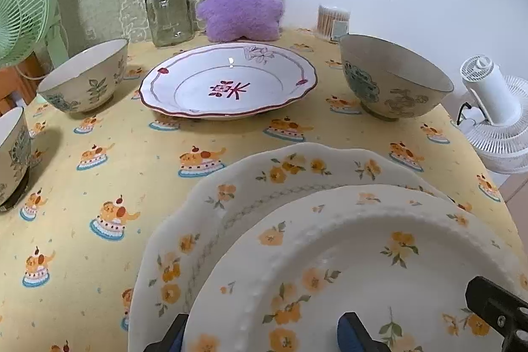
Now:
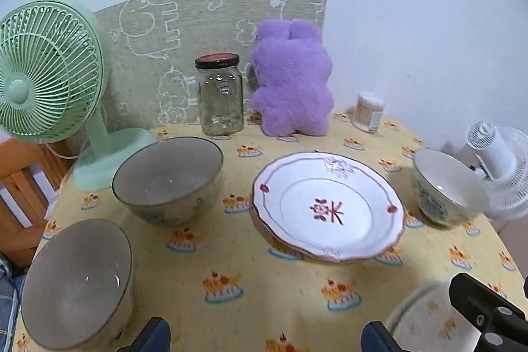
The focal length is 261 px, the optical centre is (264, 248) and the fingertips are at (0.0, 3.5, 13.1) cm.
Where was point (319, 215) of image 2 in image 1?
[216, 92]
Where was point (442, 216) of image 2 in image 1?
[372, 92]
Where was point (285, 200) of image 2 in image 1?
[187, 83]
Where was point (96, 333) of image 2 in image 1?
out of view
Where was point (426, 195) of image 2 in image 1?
[350, 68]
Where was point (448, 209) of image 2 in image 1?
[377, 81]
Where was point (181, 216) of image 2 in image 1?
[80, 99]
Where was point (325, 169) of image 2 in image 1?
[244, 57]
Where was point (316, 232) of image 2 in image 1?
[202, 105]
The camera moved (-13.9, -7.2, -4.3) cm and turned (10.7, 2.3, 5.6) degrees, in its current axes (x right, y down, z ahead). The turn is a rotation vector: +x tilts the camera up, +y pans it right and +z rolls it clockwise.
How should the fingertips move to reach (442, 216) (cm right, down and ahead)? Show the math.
Same point in image 1: (372, 92)
Lens distortion: too large to triangulate
Depth by eye: about 26.1 cm
Right of the camera: about 21.7 cm
Down from the camera: about -4.0 cm
From the fingertips = (right, down, depth) - fingertips = (21.7, -4.0, 26.1) - (0.0, 3.5, 13.1) = (21.7, -7.5, 13.0) cm
Would the fingertips close on that exact spot? no
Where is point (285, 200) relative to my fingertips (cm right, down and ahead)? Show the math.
Same point in image 1: (187, 83)
Lens distortion: too large to triangulate
Depth by eye: about 31.1 cm
Right of the camera: about 2.6 cm
Down from the camera: about -5.9 cm
From the fingertips = (right, down, depth) - fingertips = (2.6, -5.9, 31.1) - (0.0, 3.5, 13.1) = (2.6, -9.4, 18.0) cm
Would the fingertips close on that exact spot? no
